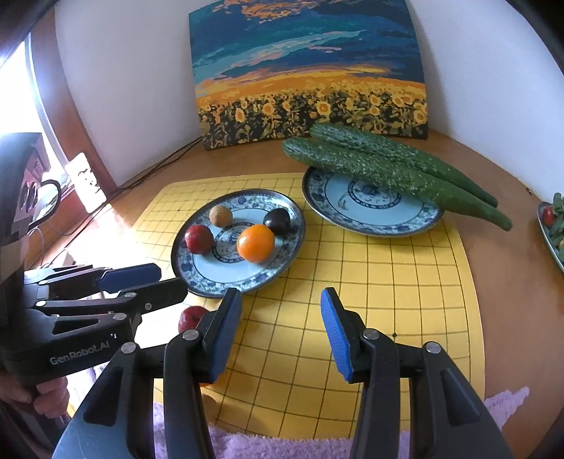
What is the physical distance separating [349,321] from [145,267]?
0.513 ft

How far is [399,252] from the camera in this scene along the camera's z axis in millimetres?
185

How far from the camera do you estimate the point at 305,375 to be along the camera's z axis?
0.433 feet

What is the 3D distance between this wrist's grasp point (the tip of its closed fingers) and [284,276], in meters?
0.06

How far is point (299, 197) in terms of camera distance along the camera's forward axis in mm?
264

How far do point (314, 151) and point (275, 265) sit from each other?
14.2 cm

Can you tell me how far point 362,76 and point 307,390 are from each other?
472 millimetres

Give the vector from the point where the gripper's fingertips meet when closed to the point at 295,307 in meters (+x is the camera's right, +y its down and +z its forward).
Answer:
(0.009, 0.021, 0.041)

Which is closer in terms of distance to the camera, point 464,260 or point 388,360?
point 388,360

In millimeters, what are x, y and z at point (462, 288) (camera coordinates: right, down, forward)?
(163, 47, 143)

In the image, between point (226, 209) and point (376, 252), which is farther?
point (226, 209)

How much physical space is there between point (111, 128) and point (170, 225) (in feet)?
1.32

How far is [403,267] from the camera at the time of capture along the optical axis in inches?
6.83

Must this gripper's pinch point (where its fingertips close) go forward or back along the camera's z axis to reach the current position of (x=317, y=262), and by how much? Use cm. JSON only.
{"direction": "forward", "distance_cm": 6.7}

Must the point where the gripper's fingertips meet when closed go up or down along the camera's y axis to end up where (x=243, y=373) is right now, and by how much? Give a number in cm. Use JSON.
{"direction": "down", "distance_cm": 6.6}

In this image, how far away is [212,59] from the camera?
0.34 metres

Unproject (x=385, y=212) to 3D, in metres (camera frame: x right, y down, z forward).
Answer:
(0.109, -0.026, 0.214)

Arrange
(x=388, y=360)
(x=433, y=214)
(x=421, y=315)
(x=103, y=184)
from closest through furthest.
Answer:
(x=388, y=360), (x=421, y=315), (x=433, y=214), (x=103, y=184)

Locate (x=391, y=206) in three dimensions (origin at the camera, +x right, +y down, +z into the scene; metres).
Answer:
(0.120, -0.034, 0.219)

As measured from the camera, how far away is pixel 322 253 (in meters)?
0.20

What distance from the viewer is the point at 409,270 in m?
0.17

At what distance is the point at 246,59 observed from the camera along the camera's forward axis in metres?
0.33

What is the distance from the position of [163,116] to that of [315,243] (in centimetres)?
51.6

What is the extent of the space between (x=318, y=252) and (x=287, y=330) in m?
0.08

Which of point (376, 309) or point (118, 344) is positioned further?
point (376, 309)

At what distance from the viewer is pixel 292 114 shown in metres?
0.38

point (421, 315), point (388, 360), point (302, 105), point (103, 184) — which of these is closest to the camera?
point (388, 360)
